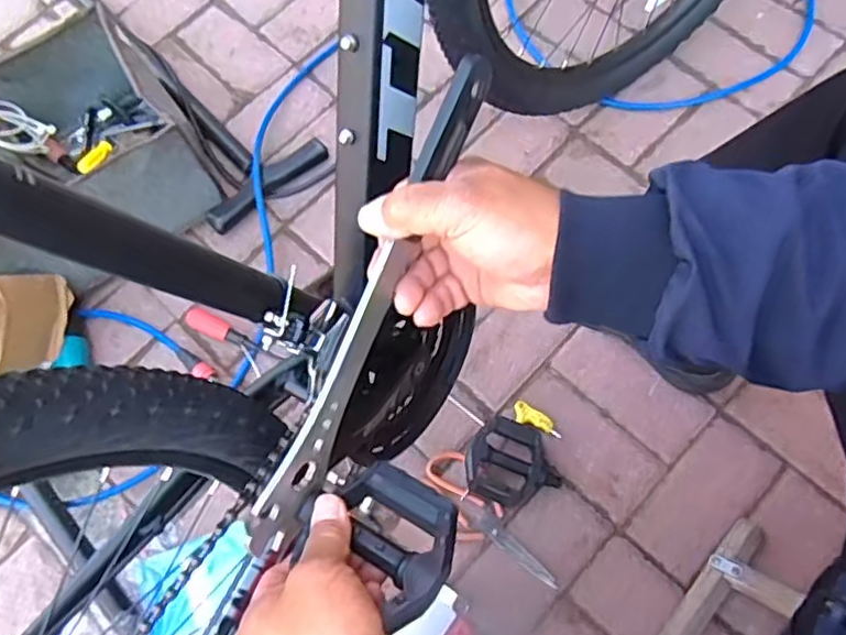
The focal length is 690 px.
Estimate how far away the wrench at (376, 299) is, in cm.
40.9
